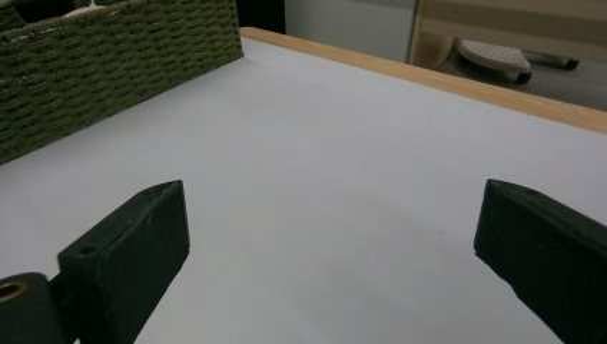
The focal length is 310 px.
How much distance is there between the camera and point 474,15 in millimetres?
1240

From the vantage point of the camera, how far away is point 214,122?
0.385 metres

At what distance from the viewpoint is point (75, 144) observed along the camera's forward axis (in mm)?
368

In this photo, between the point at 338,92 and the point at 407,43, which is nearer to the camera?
the point at 338,92

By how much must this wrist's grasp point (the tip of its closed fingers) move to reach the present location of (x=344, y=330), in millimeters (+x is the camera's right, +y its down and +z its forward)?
(17, 93, 83)

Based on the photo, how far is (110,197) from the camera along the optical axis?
29.7 cm

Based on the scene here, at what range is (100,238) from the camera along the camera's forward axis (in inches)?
2.52

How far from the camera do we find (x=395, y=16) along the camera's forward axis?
1.392 metres

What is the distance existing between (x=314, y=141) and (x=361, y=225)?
0.123 meters

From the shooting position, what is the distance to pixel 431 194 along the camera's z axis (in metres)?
0.276

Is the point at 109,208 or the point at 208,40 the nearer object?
the point at 109,208

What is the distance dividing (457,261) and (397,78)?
0.295 m

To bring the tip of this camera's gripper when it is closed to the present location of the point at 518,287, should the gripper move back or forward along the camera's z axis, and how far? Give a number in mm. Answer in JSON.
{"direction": "back", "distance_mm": 35}

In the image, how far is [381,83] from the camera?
43.3cm

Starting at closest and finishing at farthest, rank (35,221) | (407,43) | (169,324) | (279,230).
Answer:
(169,324) < (279,230) < (35,221) < (407,43)

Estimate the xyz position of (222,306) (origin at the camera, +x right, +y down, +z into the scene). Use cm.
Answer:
(-5.5, 9.2, 21.2)

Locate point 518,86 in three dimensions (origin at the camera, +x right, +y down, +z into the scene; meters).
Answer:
(1.110, -0.436, 1.586)

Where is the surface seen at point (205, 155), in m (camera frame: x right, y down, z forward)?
(-0.105, -0.017, 0.336)

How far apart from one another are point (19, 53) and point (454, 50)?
2.116 meters

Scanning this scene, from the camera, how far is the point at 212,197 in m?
0.289

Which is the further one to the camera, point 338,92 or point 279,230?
point 338,92

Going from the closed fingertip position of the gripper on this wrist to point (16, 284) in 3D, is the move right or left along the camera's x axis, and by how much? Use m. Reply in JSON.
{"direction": "left", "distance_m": 0.062}

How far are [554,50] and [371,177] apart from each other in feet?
4.213

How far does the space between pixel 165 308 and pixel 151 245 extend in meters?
0.167

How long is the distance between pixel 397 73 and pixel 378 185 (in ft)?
0.913

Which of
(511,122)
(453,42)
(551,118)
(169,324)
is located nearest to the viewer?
(169,324)

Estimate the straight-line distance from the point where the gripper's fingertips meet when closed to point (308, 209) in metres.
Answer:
0.161
